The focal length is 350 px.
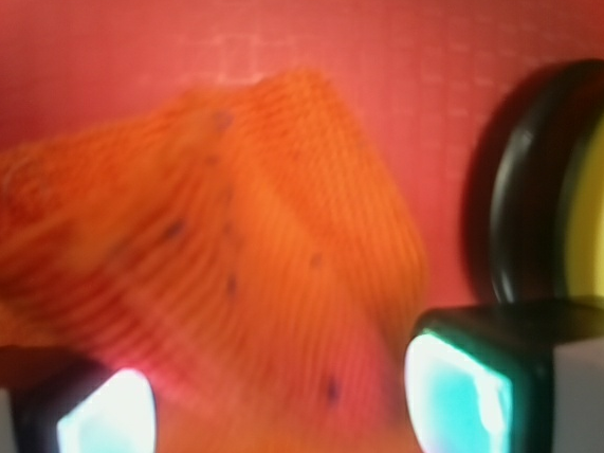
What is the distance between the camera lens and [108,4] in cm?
7.8

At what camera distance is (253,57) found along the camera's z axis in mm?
88

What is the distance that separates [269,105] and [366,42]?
3.2cm

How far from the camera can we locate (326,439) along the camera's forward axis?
104 millimetres

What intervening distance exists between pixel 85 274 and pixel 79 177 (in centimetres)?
2.3

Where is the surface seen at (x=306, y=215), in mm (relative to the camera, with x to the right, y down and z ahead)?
(1, -3, 95)

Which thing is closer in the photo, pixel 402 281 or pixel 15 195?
pixel 15 195

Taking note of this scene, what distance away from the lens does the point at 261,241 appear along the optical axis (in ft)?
0.296

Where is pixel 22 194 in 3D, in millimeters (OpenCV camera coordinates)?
(-65, -8, 75)

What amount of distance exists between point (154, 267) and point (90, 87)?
46 millimetres

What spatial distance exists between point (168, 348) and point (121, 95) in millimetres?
63

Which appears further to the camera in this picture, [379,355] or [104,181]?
[379,355]

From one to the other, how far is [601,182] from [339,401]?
0.090 m

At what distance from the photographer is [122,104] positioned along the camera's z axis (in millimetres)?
81

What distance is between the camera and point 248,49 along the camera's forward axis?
87 millimetres

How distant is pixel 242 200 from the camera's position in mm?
88

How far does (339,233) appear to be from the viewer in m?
0.097

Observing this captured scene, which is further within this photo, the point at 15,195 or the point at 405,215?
the point at 405,215

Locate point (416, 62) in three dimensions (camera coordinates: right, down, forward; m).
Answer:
(0.032, -0.046, 0.099)

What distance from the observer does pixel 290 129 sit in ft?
0.300

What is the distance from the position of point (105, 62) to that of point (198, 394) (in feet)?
0.283
